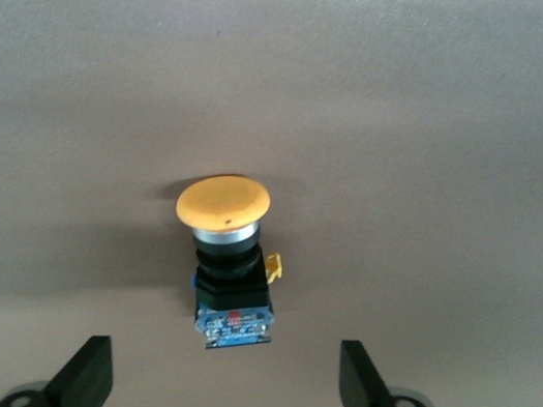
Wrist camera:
Question: how far away is the point at (443, 83) from the point at (87, 251)
a: 0.050 m
b: 0.095 m
c: 0.180 m
Answer: c

Question: Please tell me the depth of the point at (87, 251) as seen from the camera.
a: 0.388 m
b: 0.191 m
Answer: b

Question: What's the distance between the point at (153, 322) and the point at (477, 57)?
a: 0.202 m
b: 0.116 m
Answer: a

Question: I'd like the distance from the camera to the point at (443, 83).
a: 0.105 m
b: 0.176 m
c: 0.295 m
Answer: b

